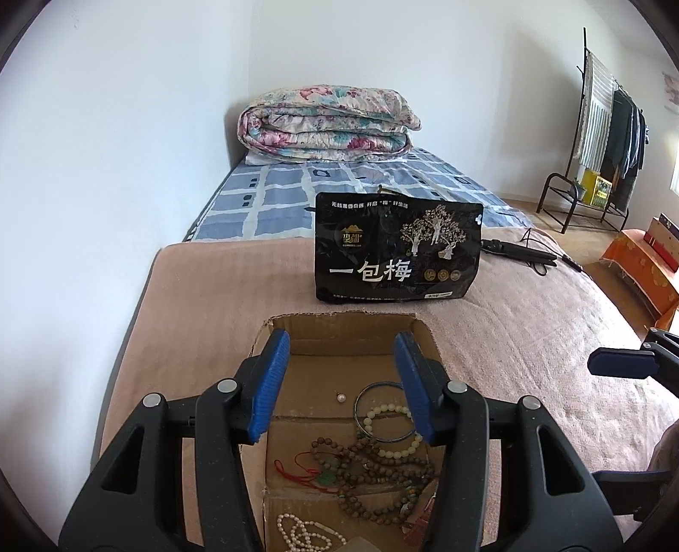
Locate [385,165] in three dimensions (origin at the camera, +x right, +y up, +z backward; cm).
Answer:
(18.8, 45.3, -100.3)

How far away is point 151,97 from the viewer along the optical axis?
0.300 meters

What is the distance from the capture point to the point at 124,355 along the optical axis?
0.254 meters

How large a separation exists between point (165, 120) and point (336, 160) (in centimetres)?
72.3

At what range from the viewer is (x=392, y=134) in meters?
0.973

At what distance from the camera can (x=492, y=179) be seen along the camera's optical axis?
1.664m

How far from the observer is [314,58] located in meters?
1.051

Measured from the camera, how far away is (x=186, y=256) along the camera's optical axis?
40.7cm

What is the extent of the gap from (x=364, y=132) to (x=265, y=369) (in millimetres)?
1080

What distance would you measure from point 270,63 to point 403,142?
855mm

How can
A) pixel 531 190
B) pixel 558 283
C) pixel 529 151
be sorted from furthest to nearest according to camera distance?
pixel 531 190, pixel 529 151, pixel 558 283

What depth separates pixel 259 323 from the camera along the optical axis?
1.085 feet

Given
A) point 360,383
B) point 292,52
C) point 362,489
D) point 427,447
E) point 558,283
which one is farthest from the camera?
point 292,52

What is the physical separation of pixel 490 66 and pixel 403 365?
6.543 feet

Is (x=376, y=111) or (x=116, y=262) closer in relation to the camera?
(x=116, y=262)

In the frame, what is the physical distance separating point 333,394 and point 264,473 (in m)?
0.110

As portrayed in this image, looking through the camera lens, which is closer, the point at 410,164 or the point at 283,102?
the point at 283,102

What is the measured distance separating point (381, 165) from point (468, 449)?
42.00 inches

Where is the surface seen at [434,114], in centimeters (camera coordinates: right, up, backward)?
(59.0, 99.7, -133.4)

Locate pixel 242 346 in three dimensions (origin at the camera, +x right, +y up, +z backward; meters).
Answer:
(-0.118, -0.086, -0.299)

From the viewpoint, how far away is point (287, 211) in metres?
0.617

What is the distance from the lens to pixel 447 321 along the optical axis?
13.65 inches

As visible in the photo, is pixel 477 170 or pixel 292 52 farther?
pixel 477 170
